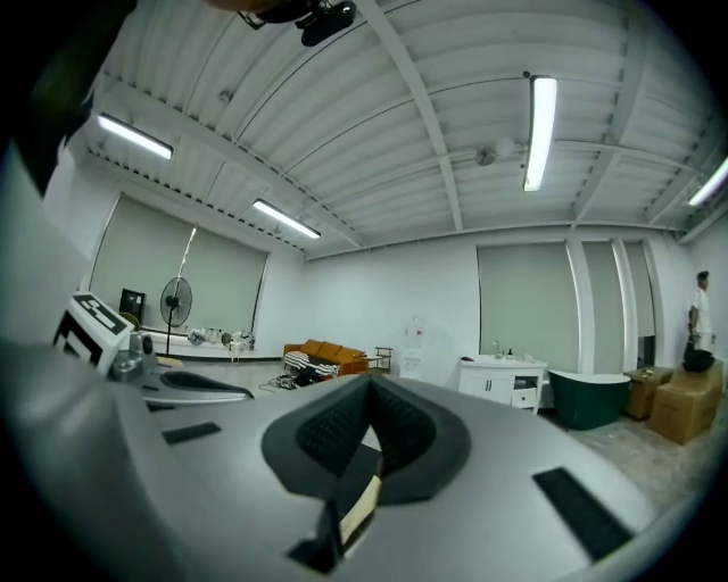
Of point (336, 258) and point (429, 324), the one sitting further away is point (336, 258).
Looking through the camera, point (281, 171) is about 1.92 m away.
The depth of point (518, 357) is 1.86 m.
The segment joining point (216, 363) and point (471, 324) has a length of 4.73 m.
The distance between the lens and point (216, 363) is 2.62 m.
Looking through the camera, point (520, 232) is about 2.19 m away.
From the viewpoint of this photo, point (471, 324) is 2.37 m away.
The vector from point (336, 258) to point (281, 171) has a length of 2.51 m.
